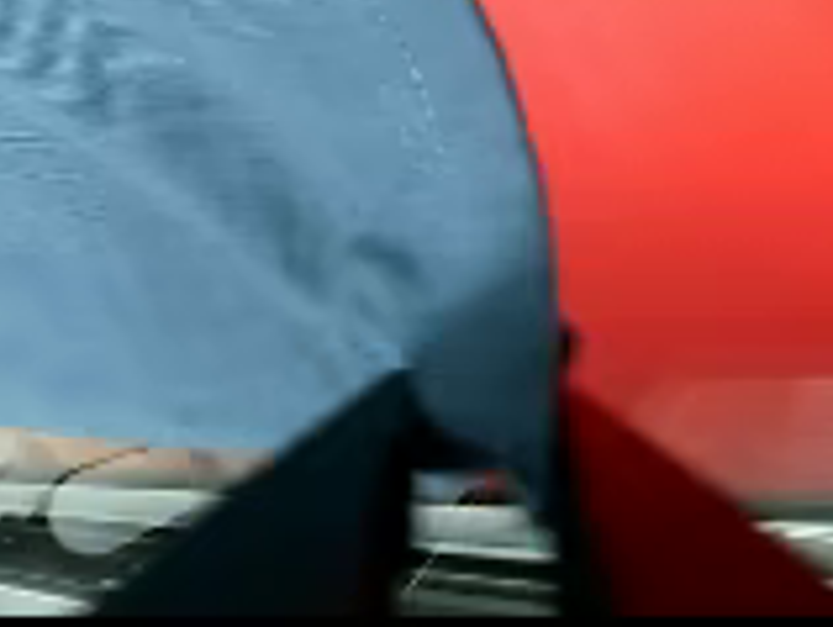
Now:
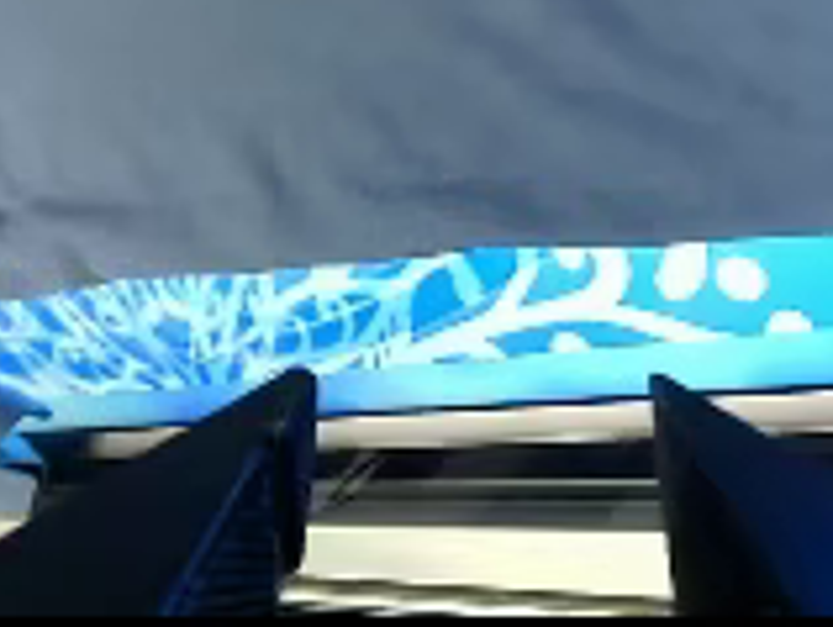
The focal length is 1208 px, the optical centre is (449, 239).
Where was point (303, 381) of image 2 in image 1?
on the gripper
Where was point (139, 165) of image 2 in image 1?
out of view
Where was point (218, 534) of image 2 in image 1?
on the gripper
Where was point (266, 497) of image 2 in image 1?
on the gripper
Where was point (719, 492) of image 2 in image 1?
on the gripper
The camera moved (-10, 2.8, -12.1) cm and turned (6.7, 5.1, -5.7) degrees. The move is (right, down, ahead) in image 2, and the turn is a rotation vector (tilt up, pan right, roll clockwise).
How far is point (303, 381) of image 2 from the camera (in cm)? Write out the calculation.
In image 1: it moves with the camera, so can't triangulate
Estimated depth ≈ 16.0 cm
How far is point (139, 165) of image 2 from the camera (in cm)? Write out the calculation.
In image 1: out of view, so can't triangulate
Estimated depth ≈ 39.2 cm
